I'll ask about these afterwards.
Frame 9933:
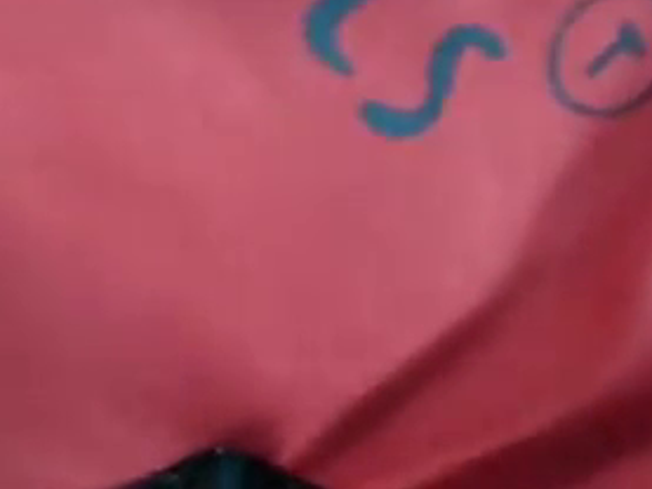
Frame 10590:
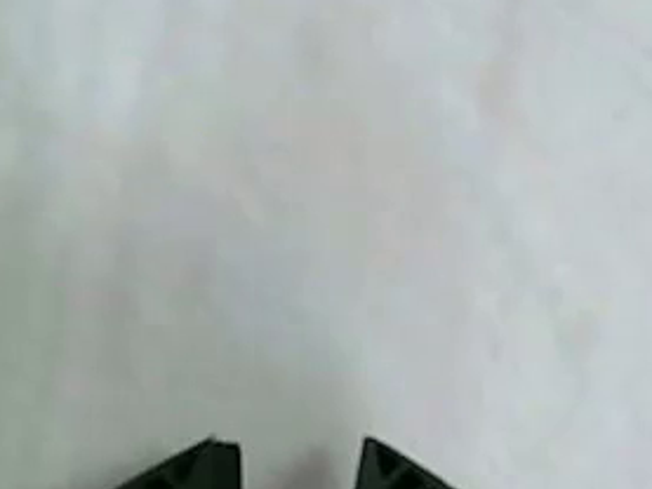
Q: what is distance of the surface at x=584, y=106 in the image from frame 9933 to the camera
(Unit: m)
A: 0.123 m
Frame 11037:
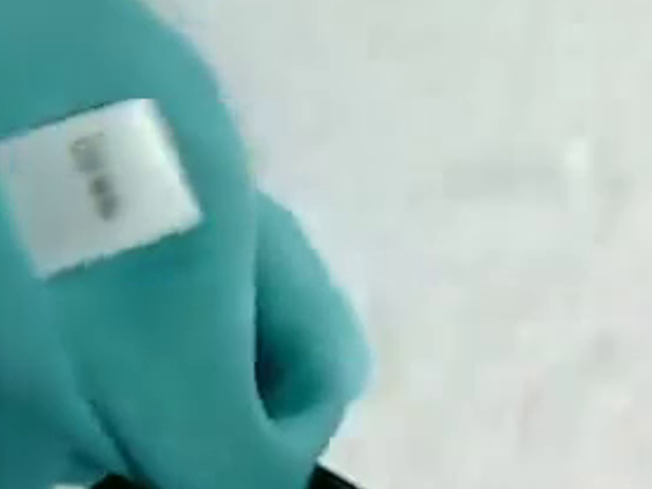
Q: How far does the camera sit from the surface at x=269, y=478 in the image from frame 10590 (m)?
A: 0.132 m
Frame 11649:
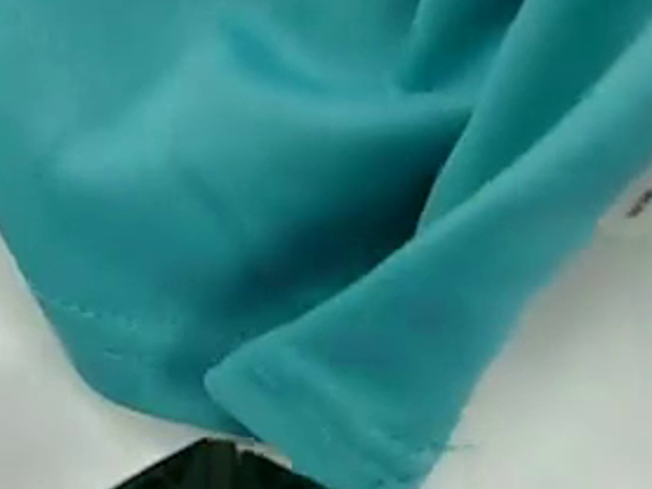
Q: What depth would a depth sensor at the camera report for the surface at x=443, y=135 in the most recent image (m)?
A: 0.161 m
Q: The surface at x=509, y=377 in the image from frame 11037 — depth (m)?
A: 0.172 m
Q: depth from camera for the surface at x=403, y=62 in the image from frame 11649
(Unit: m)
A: 0.166 m
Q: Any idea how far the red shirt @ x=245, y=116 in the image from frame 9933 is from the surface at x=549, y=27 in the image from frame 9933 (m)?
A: 0.034 m
